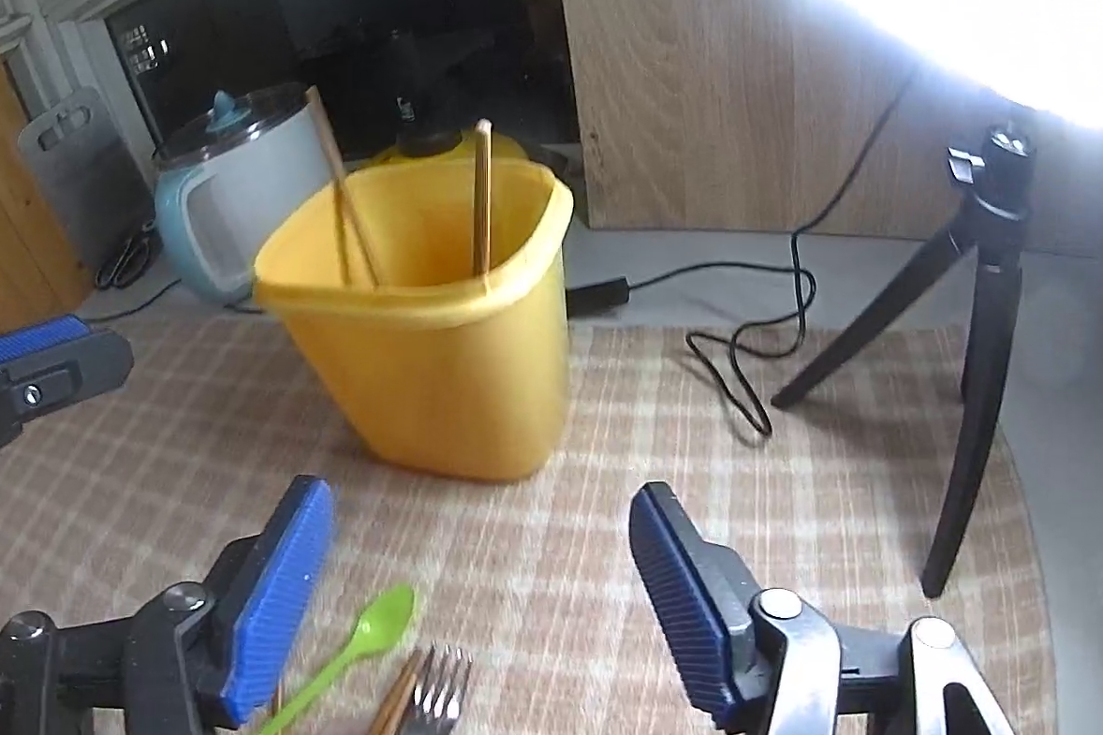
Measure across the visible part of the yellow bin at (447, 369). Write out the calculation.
Physical span ≈ 16.9 cm
Edges: (408, 466), (414, 162)
Apparent span = sqrt((414 - 408)^2 + (466 - 162)^2) = 304 px
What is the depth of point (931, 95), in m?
0.315
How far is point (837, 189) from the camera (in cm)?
39.2
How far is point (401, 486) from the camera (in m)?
0.322
